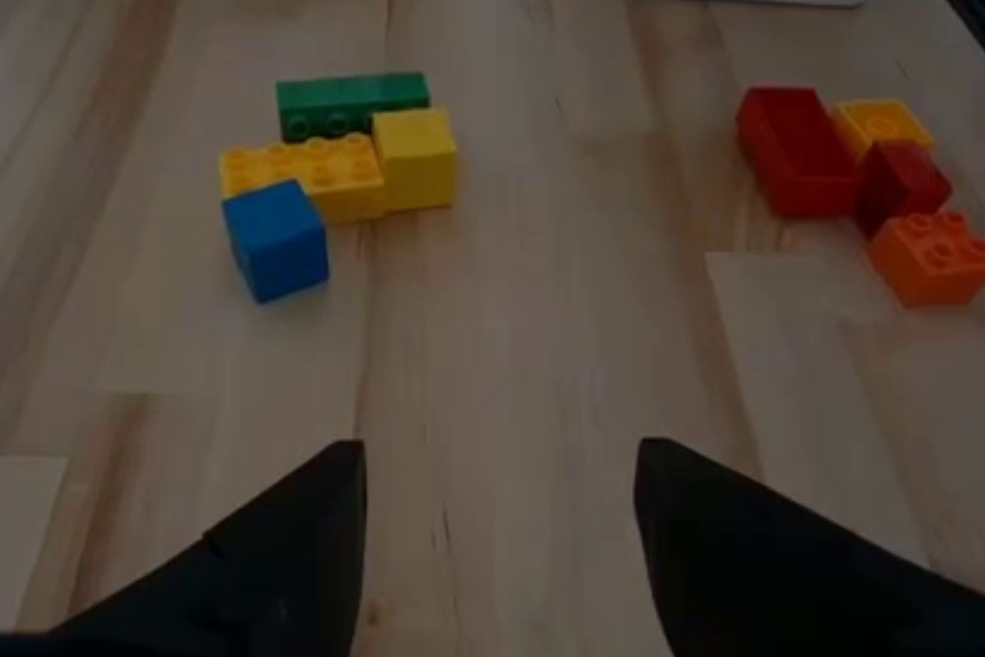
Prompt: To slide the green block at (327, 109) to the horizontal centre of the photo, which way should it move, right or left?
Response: Right

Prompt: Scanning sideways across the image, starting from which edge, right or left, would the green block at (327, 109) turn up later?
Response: Right

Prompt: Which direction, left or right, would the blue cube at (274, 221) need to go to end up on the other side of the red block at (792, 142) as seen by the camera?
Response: Right

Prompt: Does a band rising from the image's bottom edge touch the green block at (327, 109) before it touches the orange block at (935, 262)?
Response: No

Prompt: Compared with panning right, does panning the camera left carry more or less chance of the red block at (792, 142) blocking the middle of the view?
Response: Less

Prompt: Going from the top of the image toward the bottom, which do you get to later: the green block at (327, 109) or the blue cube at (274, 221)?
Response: The blue cube

